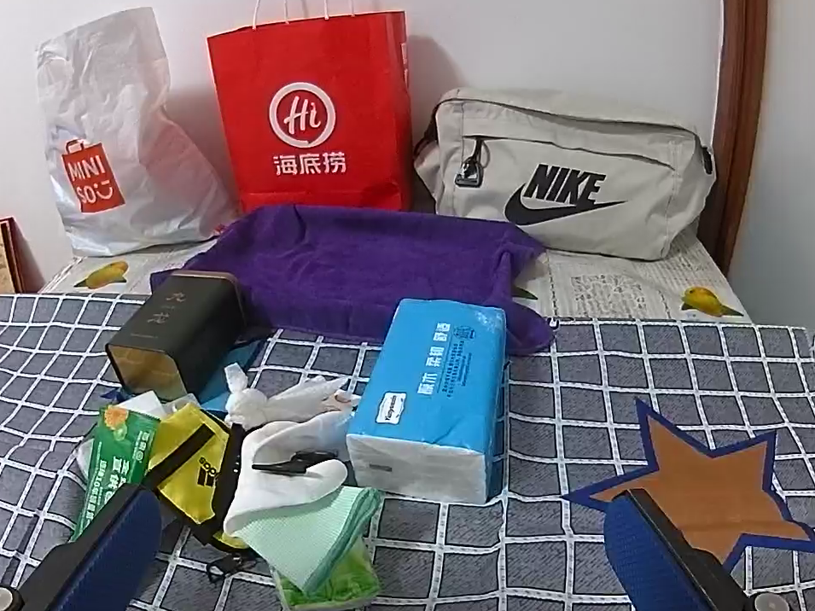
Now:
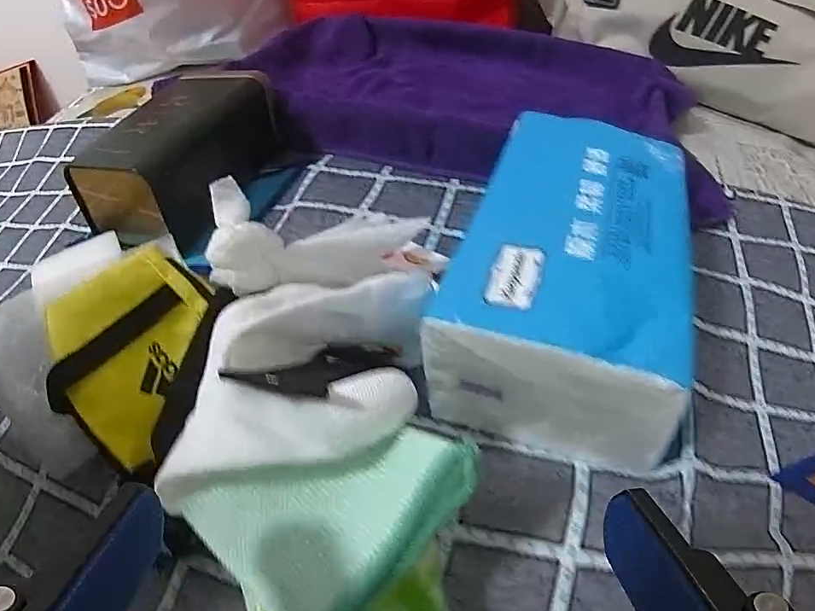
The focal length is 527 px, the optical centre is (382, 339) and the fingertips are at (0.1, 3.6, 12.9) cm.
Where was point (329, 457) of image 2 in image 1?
[308, 501]
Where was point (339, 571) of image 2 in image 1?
[318, 553]
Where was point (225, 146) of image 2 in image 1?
[214, 329]
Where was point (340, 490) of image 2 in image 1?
[315, 516]
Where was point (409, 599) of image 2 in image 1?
[354, 569]
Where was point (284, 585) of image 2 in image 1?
[292, 562]
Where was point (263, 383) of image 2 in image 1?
[273, 470]
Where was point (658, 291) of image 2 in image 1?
[467, 406]
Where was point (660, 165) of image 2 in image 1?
[483, 327]
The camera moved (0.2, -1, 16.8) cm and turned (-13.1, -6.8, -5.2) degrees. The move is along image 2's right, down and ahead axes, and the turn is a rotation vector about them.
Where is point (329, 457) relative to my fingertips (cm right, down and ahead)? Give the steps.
In image 1: (308, 501)
Lens distortion: too large to triangulate
Estimated depth ≈ 13.8 cm
Right of the camera = (x - centre x) * depth / focal length = (329 - 382) * 13.8 / 527 = -1.4 cm
Down from the camera = (y - centre y) * depth / focal length = (457 - 339) * 13.8 / 527 = 3.1 cm
Offset = (right, down, depth) - fingertips = (-1.4, 3.1, 13.8) - (0.1, 3.6, 12.9) = (-1.5, -0.5, 0.9) cm
If I closed now, would that point be between the fingertips? maybe
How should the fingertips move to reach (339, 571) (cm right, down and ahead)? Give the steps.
In image 1: (318, 553)
Lens distortion: noticeable, but triangulation still works here
Without the rotation = (318, 553) rotated by (13.1, 6.8, 5.2) degrees = (370, 418)
Shift in y = 418 - 571 = -153 px
Pixels from centre = 418 - 339 = 79 px
Depth = (focal length * move down - pixels from centre * move ahead) / shift = (527 * (-1) - 79 * 16.8) / (-153) = (-527 - 1327.2) / (-153) = -1854.2 / (-153) = 12.1 cm
Right of the camera ≈ -1.1 cm
Down from the camera ≈ 5.8 cm
Offset = (right, down, depth) - fingertips = (-1.1, 5.8, 12.1) - (0.1, 3.6, 12.9) = (-1.2, 2.2, -0.8) cm
If I closed now, would that point be between the fingertips? no
